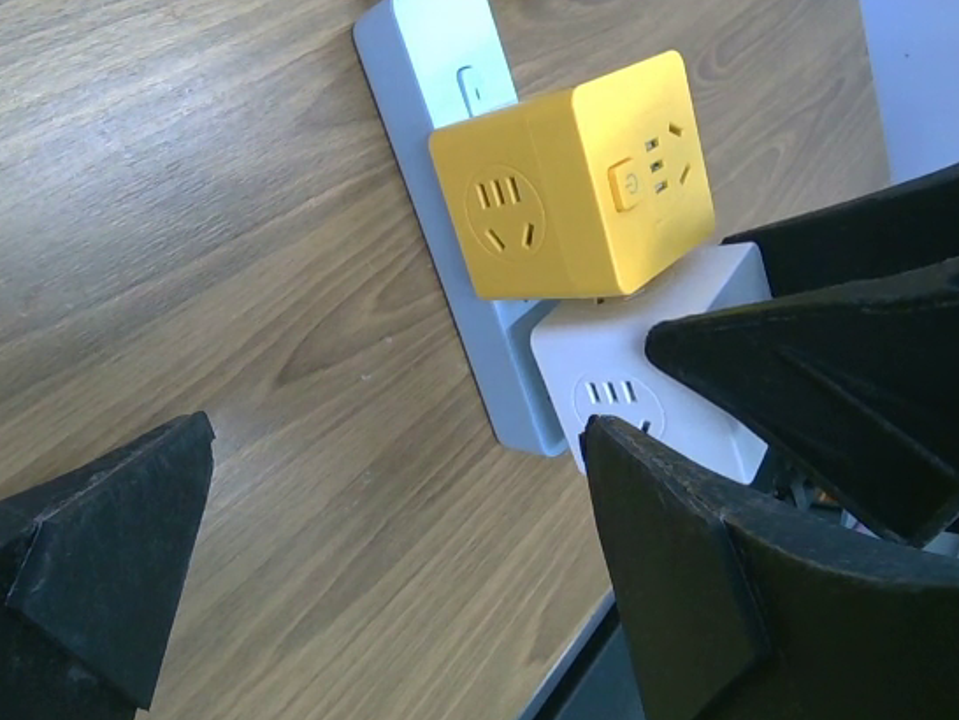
Prompt: In a copy of this image mirrored left-to-right, is the yellow cube socket seen at <578, 192> to the right or left of the light blue power strip seen at <429, 48>?
(A) right
(B) left
Response: (B) left

Prompt: If the yellow cube socket seen at <578, 192> were nudged slightly leftward in the image, would it get farther sideways from the light blue power strip seen at <429, 48>?
(A) yes
(B) no
Response: (B) no

